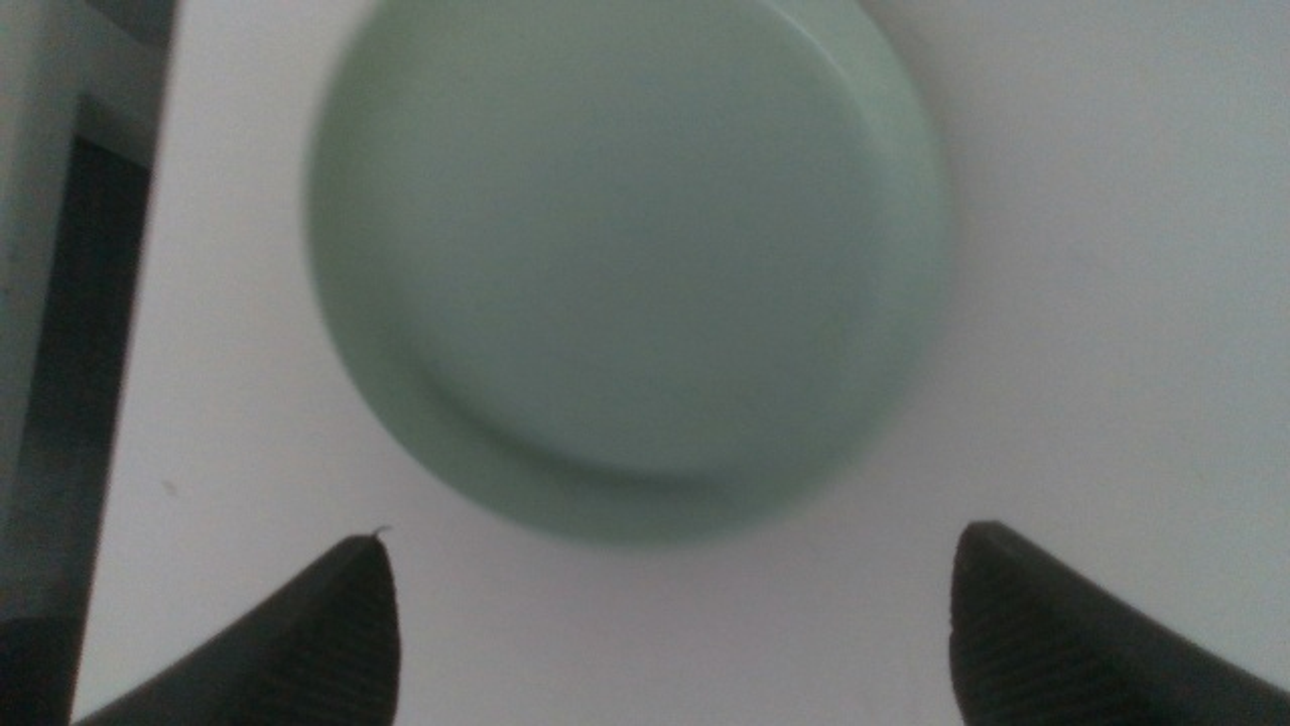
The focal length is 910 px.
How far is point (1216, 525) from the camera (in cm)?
29.1
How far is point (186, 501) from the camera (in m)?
0.268
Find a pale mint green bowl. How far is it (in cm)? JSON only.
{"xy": [629, 208], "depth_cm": 27.8}
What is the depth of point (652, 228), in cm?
27.8
